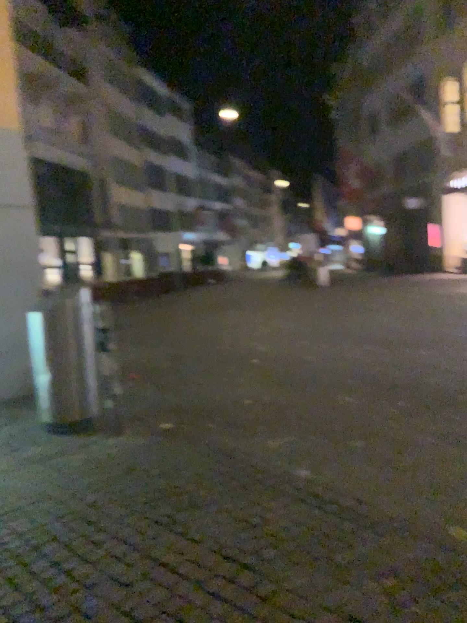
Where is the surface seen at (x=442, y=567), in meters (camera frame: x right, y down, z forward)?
(0.96, 1.19, 2.39)

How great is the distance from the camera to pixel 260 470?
11.7 ft

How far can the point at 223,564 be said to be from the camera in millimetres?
2523

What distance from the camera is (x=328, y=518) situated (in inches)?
113

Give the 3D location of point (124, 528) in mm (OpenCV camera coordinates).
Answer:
(-601, 1239, 2918)

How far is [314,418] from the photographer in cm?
444

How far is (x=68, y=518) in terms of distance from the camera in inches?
121

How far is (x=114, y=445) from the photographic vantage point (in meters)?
4.16

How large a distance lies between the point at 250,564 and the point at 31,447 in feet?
8.12

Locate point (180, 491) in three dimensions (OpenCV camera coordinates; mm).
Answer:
(-330, 1176, 3311)

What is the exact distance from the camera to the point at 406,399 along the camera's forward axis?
476 centimetres

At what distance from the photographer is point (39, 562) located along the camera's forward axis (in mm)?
2682

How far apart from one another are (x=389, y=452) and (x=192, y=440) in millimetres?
1501

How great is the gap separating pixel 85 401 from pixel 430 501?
9.67ft

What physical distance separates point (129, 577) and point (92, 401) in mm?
2350

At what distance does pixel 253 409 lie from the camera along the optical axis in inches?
189
